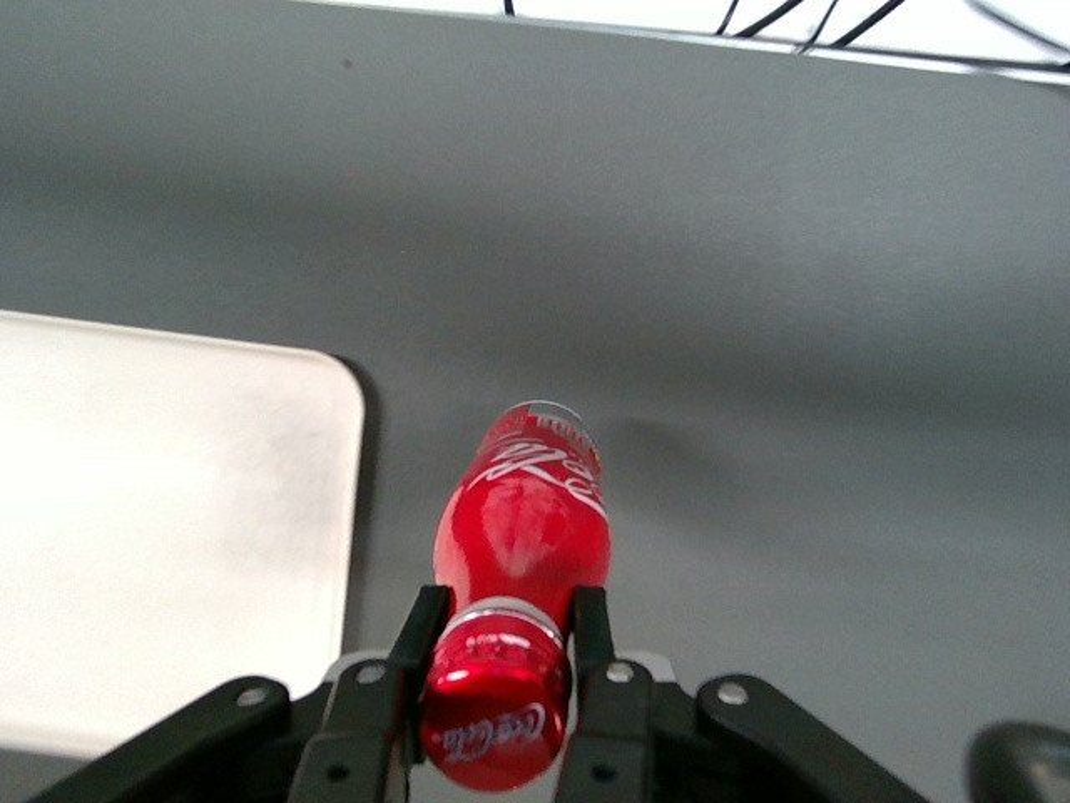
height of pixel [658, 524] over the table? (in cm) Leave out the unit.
0.0
